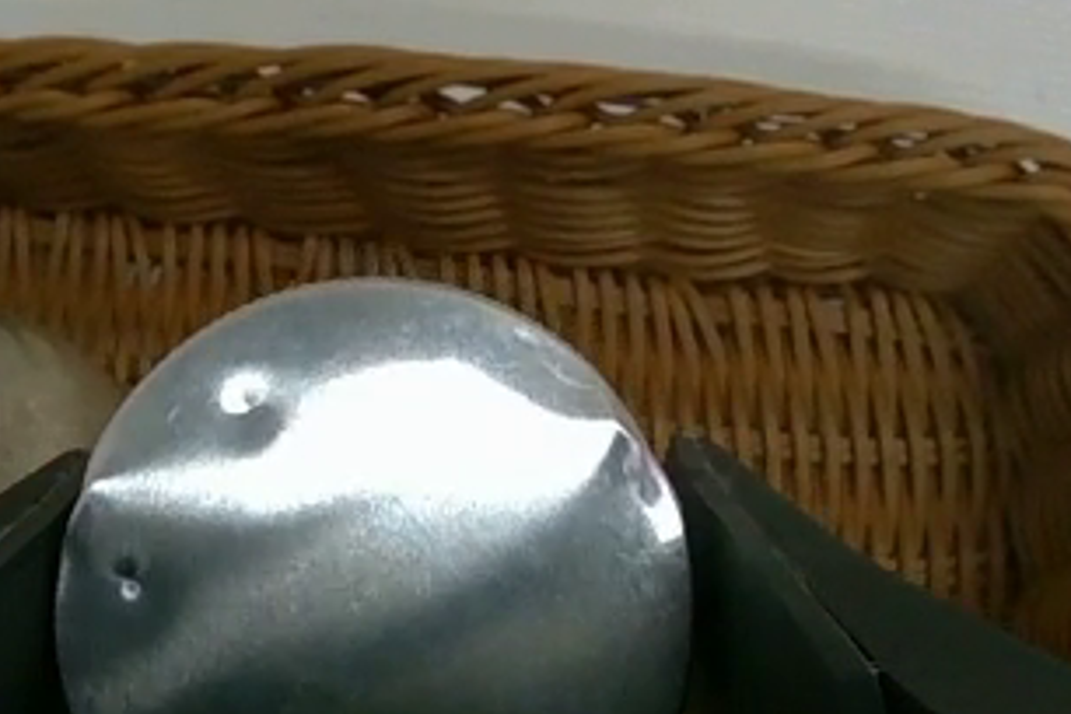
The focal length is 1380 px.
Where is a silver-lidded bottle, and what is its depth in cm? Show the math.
Position in the image: (362, 659)
Opposite edges: (57, 612), (691, 612)
Apparent size = 691 - 57 = 634 px
Physical size: about 5.5 cm
Distance = focal length * physical size / apparent size = 1380 * 5.5 / 634 = 12.0 cm
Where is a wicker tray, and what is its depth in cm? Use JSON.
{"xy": [467, 117], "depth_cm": 25.5}
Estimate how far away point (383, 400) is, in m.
0.12
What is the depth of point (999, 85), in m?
0.31
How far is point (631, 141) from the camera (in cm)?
25.3
